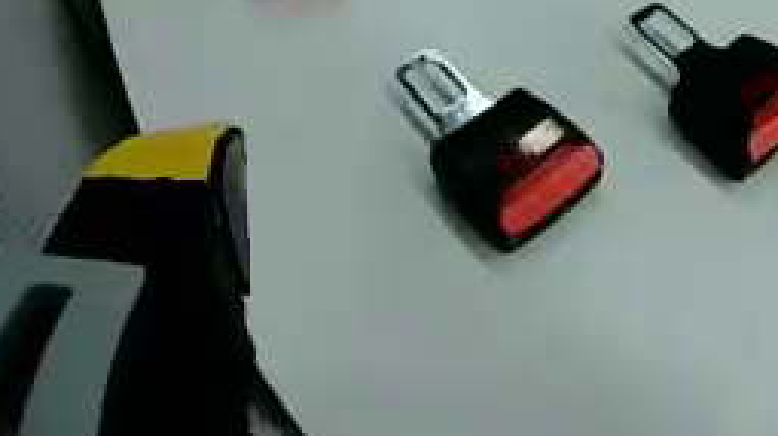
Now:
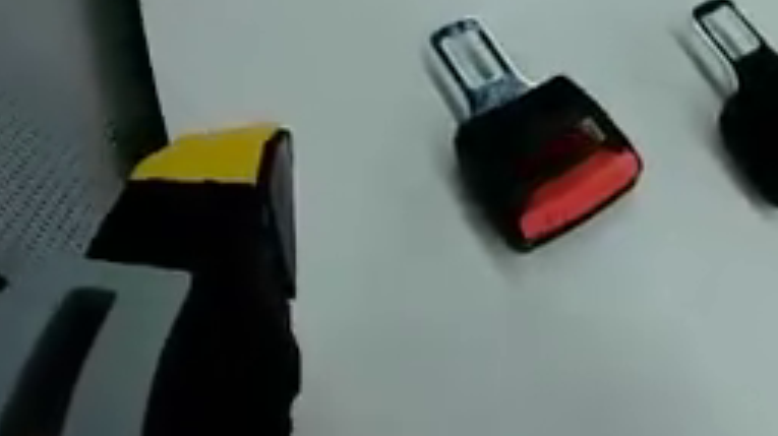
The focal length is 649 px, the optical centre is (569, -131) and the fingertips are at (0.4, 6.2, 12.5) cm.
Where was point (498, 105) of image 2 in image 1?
[464, 123]
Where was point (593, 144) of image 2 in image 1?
[556, 144]
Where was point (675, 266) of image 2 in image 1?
[650, 250]
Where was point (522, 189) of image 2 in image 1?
[497, 195]
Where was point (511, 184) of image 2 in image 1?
[486, 192]
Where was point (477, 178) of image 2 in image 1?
[455, 191]
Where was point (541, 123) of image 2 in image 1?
[505, 133]
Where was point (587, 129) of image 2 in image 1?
[548, 131]
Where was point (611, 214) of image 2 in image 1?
[584, 207]
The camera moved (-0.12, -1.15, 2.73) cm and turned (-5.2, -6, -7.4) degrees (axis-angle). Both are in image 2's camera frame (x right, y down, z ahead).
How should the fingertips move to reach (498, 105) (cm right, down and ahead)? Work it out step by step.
Match in image 1: (464, 123)
Lens distortion: significant, but it mostly cancels in the depth
With the camera's turn undone = (464, 123) rotated by (5.2, 6, 7.4) degrees = (508, 44)
Shift in y = 44 - 105 = -61 px
Pixels from centre = 44 - (-131) = 175 px
Depth = (focal length · move down - pixels from centre · move ahead) / shift = (649 · (-1.15) - 175 · 2.73) / (-61) = (-746.35 - 477.75) / (-61) = -1224.1 / (-61) = 20.1 cm
Right of the camera ≈ -2.3 cm
Down from the camera ≈ 7.7 cm
From the fingertips = (right, down, depth) - fingertips = (-2.3, 7.7, 20.1) - (0.4, 6.2, 12.5) = (-2.7, 1.5, 7.6) cm
Would the fingertips close on that exact spot? no
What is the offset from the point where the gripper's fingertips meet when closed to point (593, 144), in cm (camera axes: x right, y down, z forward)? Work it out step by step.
Match in image 1: (556, 144)
Lens distortion: significant, but it mostly cancels in the depth
With the camera's turn undone = (556, 144) rotated by (5.2, 6, 7.4) degrees = (593, 78)
Shift in y = 78 - 144 = -66 px
Pixels from centre = 78 - (-131) = 209 px
Depth = (focal length · move down - pixels from centre · move ahead) / shift = (649 · (-1.15) - 209 · 2.73) / (-66) = (-746.35 - 570.57) / (-66) = -1316.92 / (-66) = 20.0 cm
Right of the camera ≈ 0.8 cm
Down from the camera ≈ 9.1 cm
From the fingertips = (right, down, depth) - fingertips = (0.8, 9.1, 20.0) - (0.4, 6.2, 12.5) = (0.4, 2.9, 7.5) cm
Would the fingertips close on that exact spot? no
